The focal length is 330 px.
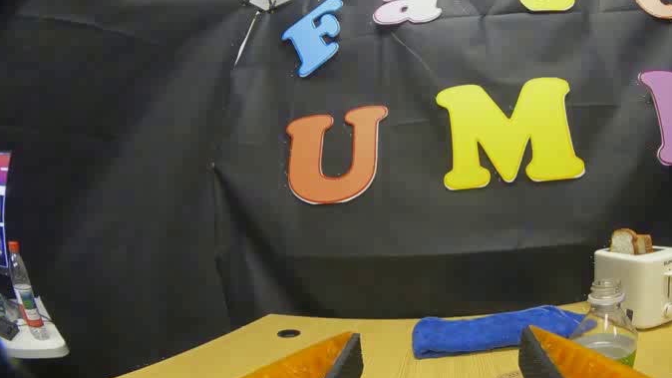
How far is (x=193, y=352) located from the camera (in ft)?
1.72

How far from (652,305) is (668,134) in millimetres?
509

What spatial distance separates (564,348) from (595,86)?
797 millimetres

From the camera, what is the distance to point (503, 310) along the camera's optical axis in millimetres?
599

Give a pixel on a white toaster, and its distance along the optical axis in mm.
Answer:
(642, 281), 300 mm

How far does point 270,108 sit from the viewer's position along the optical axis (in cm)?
99.7

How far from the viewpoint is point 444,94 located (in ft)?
2.44

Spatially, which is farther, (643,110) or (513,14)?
(513,14)

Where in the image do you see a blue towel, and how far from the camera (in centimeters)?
(488,330), 47.1 centimeters

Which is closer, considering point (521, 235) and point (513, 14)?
point (521, 235)

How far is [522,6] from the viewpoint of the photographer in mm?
678

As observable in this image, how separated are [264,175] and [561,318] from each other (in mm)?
861

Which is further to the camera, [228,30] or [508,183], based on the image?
[228,30]

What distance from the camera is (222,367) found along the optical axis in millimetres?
462

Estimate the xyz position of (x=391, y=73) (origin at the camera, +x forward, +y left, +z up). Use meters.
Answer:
(0.840, -0.137, 0.372)

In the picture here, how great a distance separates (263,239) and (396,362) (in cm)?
55.7

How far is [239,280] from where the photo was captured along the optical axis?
3.004 ft

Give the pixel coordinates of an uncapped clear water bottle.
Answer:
(605, 324)

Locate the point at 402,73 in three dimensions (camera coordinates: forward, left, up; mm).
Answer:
(823, -165, 367)

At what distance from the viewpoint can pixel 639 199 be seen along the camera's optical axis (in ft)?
1.55
